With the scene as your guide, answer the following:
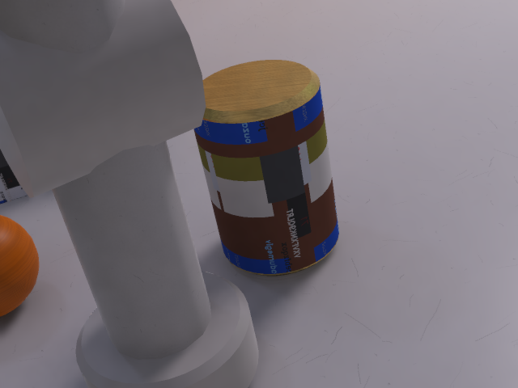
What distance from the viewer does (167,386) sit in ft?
1.005

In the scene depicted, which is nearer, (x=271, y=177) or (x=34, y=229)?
(x=271, y=177)

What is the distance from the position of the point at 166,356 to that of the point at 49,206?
9.67 inches

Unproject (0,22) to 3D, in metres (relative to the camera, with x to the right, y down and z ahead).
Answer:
(-0.089, -0.059, 0.238)

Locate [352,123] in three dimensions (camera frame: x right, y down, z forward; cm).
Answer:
(7.6, -5.7, 55.7)

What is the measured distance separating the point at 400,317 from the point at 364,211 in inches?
4.02

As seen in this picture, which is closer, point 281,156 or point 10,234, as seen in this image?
point 281,156

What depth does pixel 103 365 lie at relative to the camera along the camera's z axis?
321mm

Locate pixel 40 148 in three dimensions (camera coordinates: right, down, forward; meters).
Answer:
(-0.076, -0.016, 0.239)

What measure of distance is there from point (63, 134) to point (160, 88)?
0.129 feet

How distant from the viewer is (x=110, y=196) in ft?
0.890

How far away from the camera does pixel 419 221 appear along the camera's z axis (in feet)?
1.419

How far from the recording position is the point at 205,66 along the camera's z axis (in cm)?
71.6

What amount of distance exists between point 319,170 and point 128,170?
14.3cm

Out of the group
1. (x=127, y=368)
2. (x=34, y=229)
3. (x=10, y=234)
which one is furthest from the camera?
(x=34, y=229)

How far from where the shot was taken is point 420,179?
47.2 centimetres

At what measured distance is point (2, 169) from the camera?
528mm

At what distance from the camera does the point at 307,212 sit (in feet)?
1.273

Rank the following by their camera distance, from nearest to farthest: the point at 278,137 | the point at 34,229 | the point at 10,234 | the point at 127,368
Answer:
the point at 127,368
the point at 278,137
the point at 10,234
the point at 34,229

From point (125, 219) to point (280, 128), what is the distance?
11.0 centimetres

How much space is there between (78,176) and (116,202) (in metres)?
0.020

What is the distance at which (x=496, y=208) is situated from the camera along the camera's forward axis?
43.1 centimetres

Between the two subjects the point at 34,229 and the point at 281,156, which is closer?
the point at 281,156
